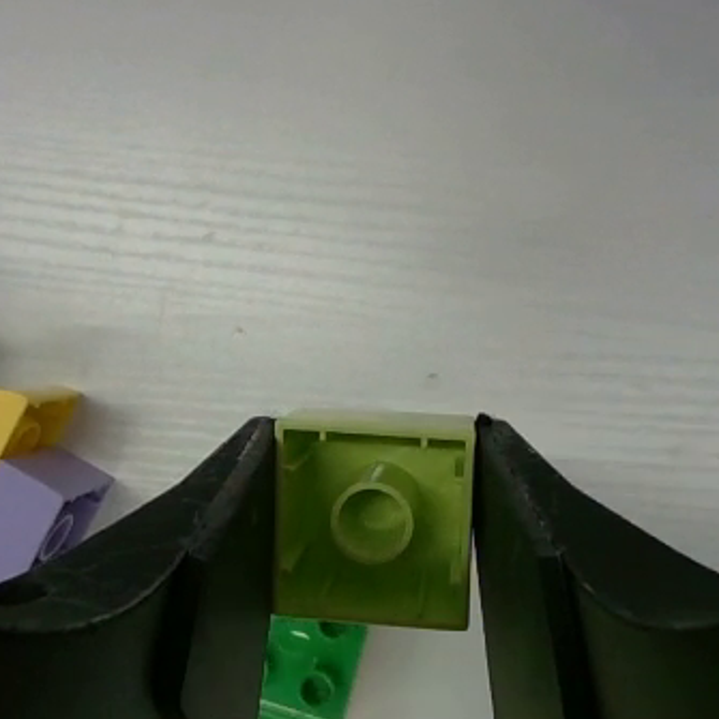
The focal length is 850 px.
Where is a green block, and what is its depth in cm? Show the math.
Position in the image: (374, 488)
Endpoints: (373, 620), (376, 414)
Span in pixels = sqrt((376 - 373)**2 + (620 - 414)**2) = 206 px
Real span ~ 3.2 cm
Distance from the camera = focal length * real span / span in pixels = 850 * 3.2 / 206 = 13.2 cm
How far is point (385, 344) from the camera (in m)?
0.23
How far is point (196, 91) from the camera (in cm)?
23.3
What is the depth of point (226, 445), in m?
0.13
